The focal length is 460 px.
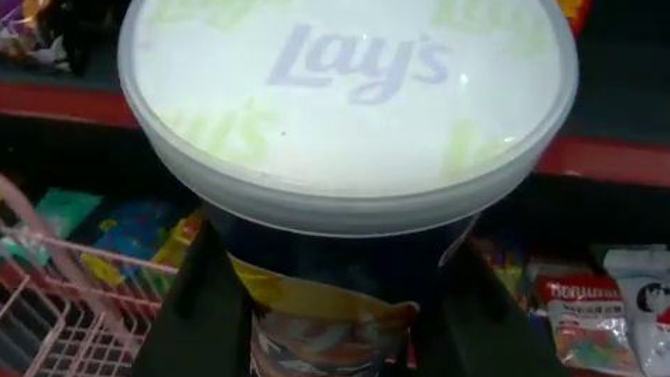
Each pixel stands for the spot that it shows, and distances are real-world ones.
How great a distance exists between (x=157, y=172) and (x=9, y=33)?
0.45 m

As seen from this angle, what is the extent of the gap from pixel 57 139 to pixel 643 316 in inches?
47.51

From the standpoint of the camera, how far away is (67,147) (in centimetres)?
101.9

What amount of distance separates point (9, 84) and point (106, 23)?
217 millimetres

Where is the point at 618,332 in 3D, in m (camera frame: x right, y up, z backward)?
(0.450, -0.231, -0.778)

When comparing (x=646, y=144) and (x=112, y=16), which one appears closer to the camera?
(x=646, y=144)

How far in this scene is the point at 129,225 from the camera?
3.090ft

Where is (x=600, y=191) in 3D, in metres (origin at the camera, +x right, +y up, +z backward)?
(0.478, -0.006, -0.889)

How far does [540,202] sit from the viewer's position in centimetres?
92.3

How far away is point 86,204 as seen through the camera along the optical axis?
3.251 feet

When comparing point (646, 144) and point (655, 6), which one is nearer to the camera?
point (646, 144)

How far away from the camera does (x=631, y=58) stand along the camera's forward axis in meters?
0.70

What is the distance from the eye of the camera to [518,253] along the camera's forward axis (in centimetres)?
89.7

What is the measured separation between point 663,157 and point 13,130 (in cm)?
120.8

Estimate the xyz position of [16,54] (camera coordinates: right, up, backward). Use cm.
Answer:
(-46.2, 19.5, -62.5)

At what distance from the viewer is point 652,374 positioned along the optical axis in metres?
0.75

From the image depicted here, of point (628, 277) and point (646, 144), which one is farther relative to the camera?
point (628, 277)

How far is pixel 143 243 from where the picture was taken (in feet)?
2.99

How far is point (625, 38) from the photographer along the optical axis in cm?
73.7

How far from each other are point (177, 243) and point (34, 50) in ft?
1.43

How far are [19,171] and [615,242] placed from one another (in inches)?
52.72
